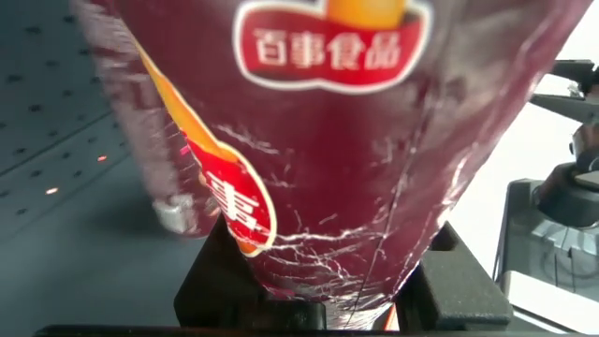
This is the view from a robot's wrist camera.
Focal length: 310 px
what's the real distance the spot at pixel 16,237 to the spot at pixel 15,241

Around 0.005 m

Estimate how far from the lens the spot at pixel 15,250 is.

Around 0.250 m

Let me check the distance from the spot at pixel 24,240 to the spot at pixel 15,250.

Around 0.010 m

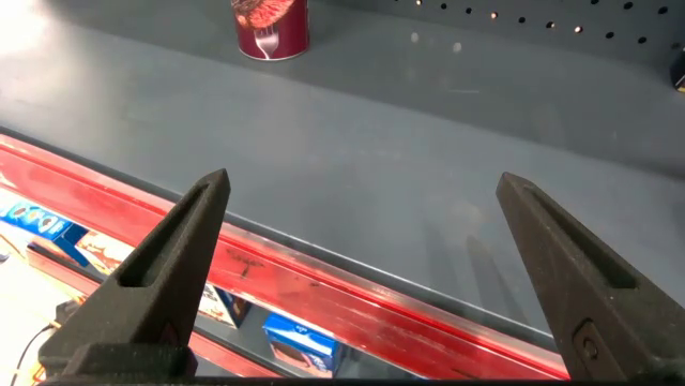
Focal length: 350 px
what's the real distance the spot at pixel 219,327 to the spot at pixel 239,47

Around 0.436 m

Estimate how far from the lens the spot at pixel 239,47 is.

Around 0.306 m

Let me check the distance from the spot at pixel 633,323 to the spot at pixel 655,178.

Around 0.201 m

